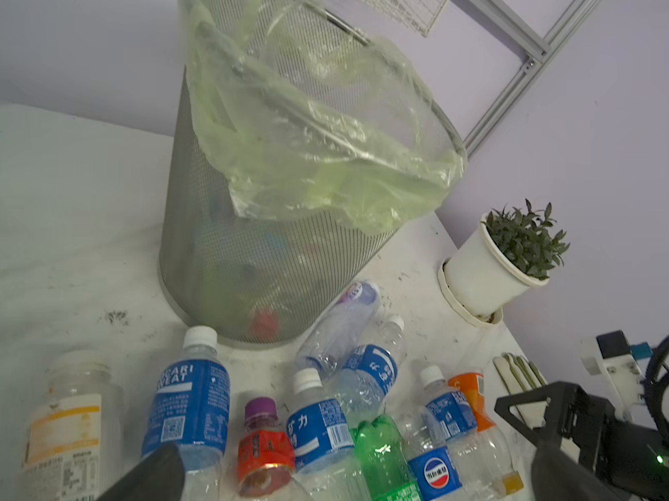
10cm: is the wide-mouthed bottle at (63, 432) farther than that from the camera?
Yes.
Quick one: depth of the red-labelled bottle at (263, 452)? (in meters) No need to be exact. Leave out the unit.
0.30
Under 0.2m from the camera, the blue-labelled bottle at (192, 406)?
No.
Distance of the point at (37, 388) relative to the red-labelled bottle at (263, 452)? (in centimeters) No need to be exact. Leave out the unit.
20
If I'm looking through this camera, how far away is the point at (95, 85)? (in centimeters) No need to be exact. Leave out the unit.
52
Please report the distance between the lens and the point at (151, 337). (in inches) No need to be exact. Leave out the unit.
15
